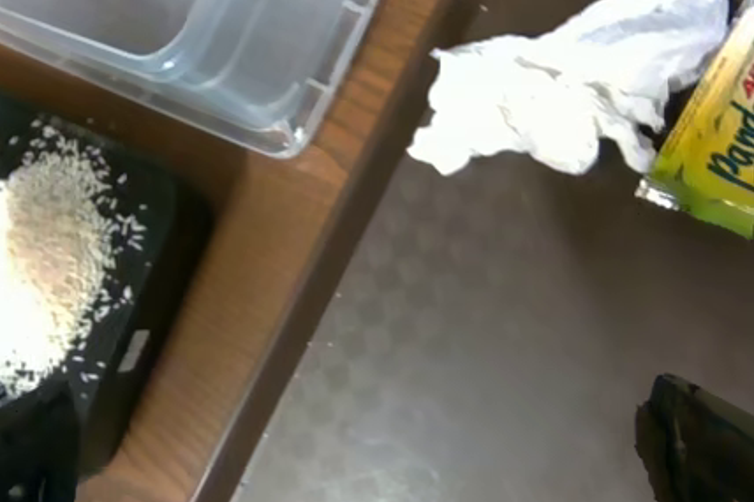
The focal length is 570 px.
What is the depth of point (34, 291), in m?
0.347
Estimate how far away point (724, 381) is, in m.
0.214
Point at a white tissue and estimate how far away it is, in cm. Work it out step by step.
Location: (534, 95)
Edge pixels: (411, 153), (708, 57)
Size in pixels = √((708 - 411)² + (153 - 57)²) = 312 px
True size ≈ 11.9 cm
Depth = focal length · true size / size in pixels = 570 · 11.9 / 312 = 21.7 cm
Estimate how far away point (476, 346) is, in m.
0.249
